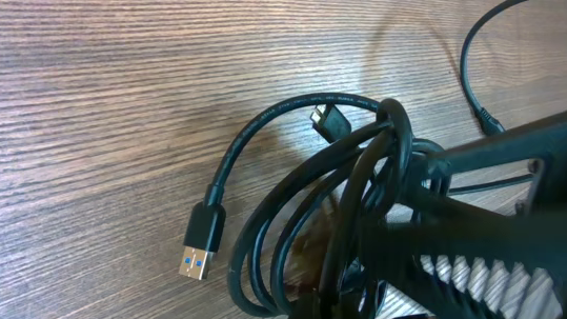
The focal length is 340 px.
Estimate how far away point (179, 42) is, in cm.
16.1
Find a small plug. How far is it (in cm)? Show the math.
Pixel: (208, 215)
Endpoints: (192, 277), (210, 205)
Size in the image = sqrt((210 - 192)^2 + (277 - 205)^2) = 74 px
Real size: about 3.4 cm
Distance from the camera = focal length * real size / size in the image = 340 * 3.4 / 74 = 15.6 cm
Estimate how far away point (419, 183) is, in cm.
13.9
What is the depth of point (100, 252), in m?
0.147
